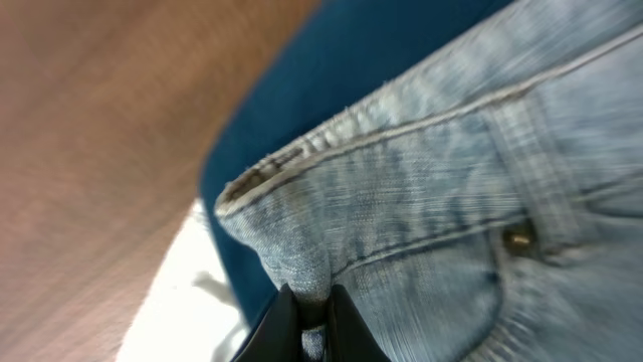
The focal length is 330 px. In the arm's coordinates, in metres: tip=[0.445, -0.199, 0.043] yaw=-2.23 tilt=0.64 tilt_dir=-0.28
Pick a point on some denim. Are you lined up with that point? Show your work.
Denim: at (489, 146)
Spot straight below the gripper: (340, 283)
Gap right in the picture ≈ 0.055 m
Gap up in the picture ≈ 0.050 m
Picture right, in the arm's axes = (cos(yaw), sin(yaw)) = (cos(-2.23), sin(-2.23)) = (-0.612, -0.790)
Picture up, in the arm's axes = (-sin(yaw), cos(yaw)) = (0.790, -0.612)
Move = gap right × picture right + gap up × picture up = 0.055 × (-0.612, -0.790) + 0.050 × (0.790, -0.612) = (0.006, -0.074) m
Target = tip + move = (0.445, -0.199) + (0.006, -0.074) = (0.451, -0.273) m
Distance to move = √(0.006² + (-0.074)²) = 0.074 m
Lined up (within 0.02 m)? 0.074 ≥ 0.02, so no
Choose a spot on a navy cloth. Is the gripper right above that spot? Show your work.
Navy cloth: at (365, 38)
Spot straight below the gripper: (340, 283)
Gap right in the picture ≈ 0.011 m
Gap up in the picture ≈ 0.096 m
Picture right, in the arm's axes = (cos(yaw), sin(yaw)) = (cos(-2.23), sin(-2.23)) = (-0.612, -0.790)
Picture up, in the arm's axes = (-sin(yaw), cos(yaw)) = (0.790, -0.612)
Move = gap right × picture right + gap up × picture up = 0.011 × (-0.612, -0.790) + 0.096 × (0.790, -0.612) = (0.069, -0.067) m
Target = tip + move = (0.445, -0.199) + (0.069, -0.067) = (0.514, -0.266) m
Distance to move = √(0.069² + (-0.067)²) = 0.096 m
Lined up (within 0.02 m)? 0.096 ≥ 0.02, so no
